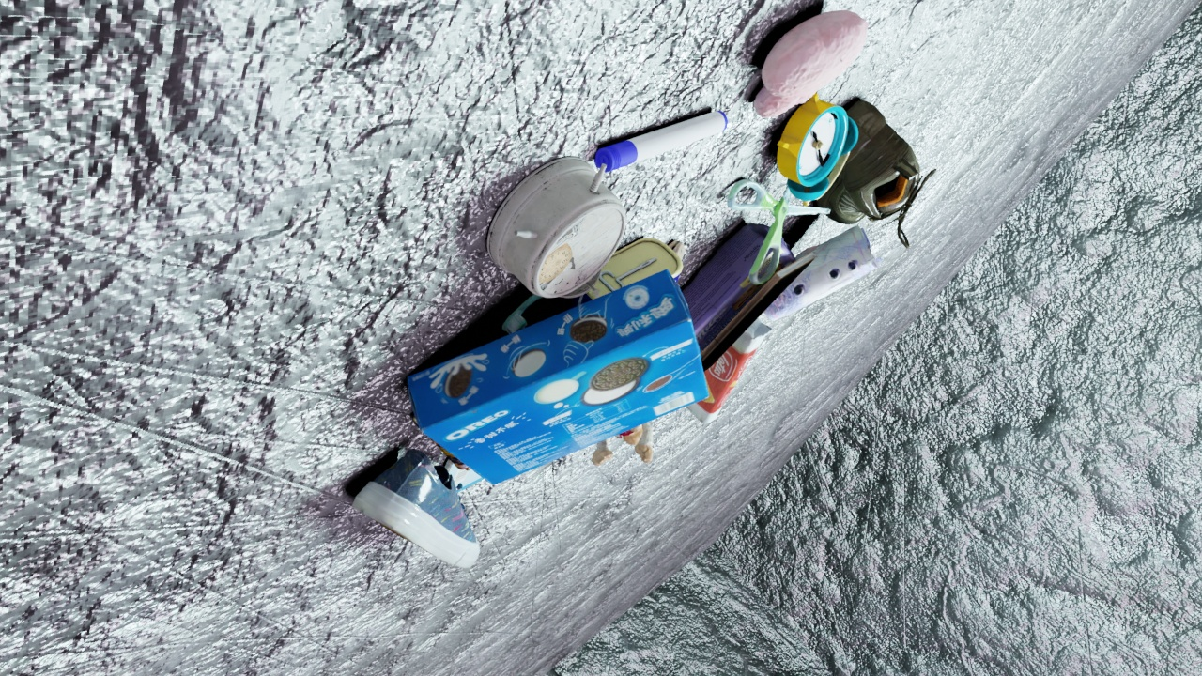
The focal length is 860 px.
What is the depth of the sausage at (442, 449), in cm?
81.7
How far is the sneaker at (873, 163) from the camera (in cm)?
102.8
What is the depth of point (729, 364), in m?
1.195
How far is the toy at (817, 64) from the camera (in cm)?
74.4
